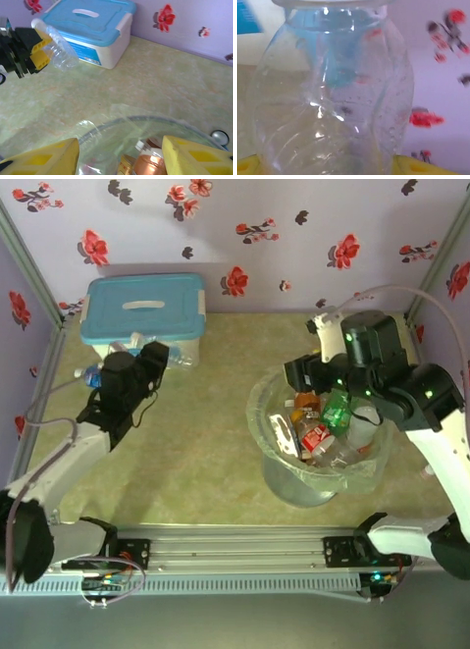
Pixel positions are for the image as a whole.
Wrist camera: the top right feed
[request] From this vantage point, how far off is the point at (426,48)?
[reply] around 51.7 centimetres
[request] distance from the point at (440,4) to the point at (416,154)?
[reply] around 52.2 centimetres
[request] Who's farther from the camera here, the point at (440,4) or the point at (434,161)?
[reply] the point at (434,161)
[request] How much farther into the scene does the point at (416,154) lie than the point at (247,58)?
[reply] around 58.1 centimetres
[request] From this vantage point, how far off is the point at (249,52)?
[reply] around 23.1 centimetres
[request] I need to know if the point at (468,170) is closer than 200 centimetres to the camera. Write 1 for yes and 0 for no.
[reply] 1
